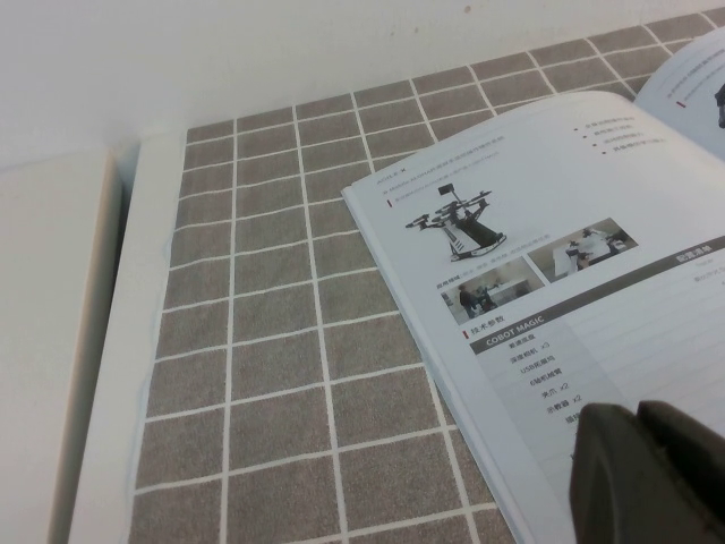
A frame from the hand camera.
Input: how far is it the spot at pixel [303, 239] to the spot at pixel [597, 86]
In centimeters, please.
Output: 25.8
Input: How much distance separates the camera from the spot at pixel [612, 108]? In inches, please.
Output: 17.7
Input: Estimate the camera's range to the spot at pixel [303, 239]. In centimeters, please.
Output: 42.7
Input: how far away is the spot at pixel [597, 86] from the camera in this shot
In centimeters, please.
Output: 51.3
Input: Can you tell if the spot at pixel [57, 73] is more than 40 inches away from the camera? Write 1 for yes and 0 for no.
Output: 0
